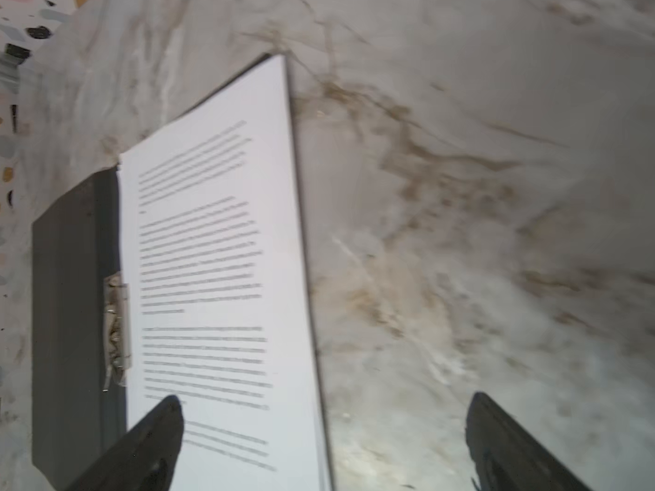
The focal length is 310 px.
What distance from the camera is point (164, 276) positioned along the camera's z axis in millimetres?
261

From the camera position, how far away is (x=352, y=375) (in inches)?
6.59

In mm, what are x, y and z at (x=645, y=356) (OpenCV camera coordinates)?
(107, 35, 107)

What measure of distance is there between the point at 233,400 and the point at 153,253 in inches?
5.50

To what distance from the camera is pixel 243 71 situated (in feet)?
0.70

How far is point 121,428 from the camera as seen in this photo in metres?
0.29

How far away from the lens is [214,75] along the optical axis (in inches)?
9.30

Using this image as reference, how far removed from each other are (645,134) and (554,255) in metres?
0.05

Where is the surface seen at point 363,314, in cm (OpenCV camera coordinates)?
(1.9, 3.3, 16.4)

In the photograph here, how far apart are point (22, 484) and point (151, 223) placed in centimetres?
47.6

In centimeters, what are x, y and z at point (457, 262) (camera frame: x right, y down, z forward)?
(5.8, 0.7, 14.0)

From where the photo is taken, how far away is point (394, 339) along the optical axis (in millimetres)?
155

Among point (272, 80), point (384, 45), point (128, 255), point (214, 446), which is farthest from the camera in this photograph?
point (128, 255)

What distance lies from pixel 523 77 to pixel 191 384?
0.27 meters

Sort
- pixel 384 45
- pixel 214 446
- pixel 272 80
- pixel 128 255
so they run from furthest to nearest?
1. pixel 128 255
2. pixel 214 446
3. pixel 272 80
4. pixel 384 45

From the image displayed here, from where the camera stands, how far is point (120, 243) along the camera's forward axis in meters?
0.30

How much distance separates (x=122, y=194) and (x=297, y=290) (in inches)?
8.98

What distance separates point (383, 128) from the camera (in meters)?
0.16

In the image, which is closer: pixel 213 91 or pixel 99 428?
pixel 213 91

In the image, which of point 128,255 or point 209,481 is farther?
point 128,255

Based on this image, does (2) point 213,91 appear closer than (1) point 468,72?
No

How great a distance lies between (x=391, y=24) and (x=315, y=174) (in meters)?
0.08

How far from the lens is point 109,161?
331 mm
